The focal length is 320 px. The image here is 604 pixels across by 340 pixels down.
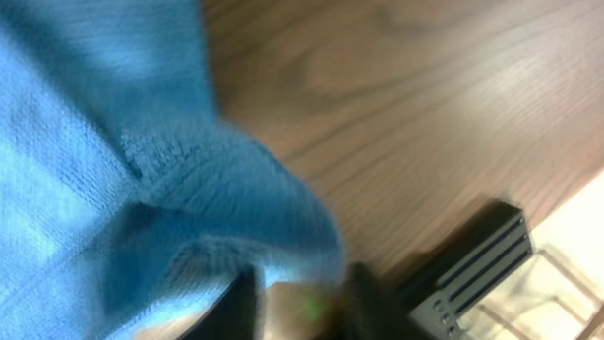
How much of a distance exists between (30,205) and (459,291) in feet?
0.93

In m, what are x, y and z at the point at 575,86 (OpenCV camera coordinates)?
(0.242, -0.073, 0.280)

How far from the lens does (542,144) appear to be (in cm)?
28.5

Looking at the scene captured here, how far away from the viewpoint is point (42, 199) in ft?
0.51

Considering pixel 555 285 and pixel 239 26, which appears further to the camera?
pixel 555 285

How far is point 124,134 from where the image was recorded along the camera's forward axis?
0.16 metres

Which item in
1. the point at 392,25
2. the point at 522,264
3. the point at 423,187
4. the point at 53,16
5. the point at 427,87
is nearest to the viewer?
the point at 53,16

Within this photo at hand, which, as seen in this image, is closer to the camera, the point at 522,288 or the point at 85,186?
the point at 85,186

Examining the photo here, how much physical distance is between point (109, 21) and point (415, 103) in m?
0.19

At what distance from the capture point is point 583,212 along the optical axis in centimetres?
33.0

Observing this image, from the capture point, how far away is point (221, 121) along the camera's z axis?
7.21 inches

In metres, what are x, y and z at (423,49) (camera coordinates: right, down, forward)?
(0.083, -0.082, 0.218)

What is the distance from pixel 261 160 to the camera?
196mm

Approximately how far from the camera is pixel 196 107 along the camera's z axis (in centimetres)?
17.3

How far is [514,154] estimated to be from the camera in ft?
0.91

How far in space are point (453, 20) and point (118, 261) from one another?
261 mm

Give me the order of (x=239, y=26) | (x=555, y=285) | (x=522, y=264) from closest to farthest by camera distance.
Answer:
1. (x=239, y=26)
2. (x=522, y=264)
3. (x=555, y=285)

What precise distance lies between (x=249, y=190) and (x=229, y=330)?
5.08 inches

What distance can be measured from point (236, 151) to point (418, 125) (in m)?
0.13

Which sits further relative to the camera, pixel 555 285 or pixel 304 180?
pixel 555 285

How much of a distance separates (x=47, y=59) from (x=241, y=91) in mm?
90

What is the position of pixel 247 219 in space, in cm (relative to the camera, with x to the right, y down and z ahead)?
(-3.3, 3.0, 19.2)

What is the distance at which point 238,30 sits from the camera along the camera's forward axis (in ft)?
0.58
